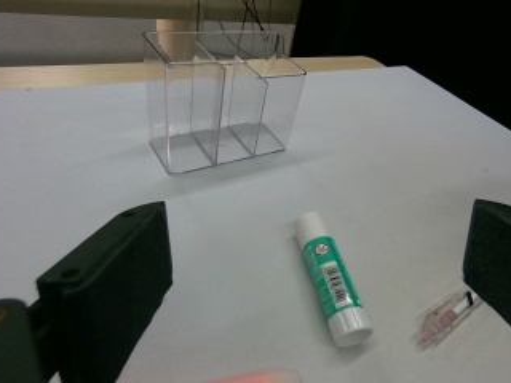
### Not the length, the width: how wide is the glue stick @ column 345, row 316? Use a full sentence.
To grasp the glue stick @ column 345, row 316, the gripper must open about 0.023 m.

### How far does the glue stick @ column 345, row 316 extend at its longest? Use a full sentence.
At full length, the glue stick @ column 345, row 316 measures close to 0.096 m.

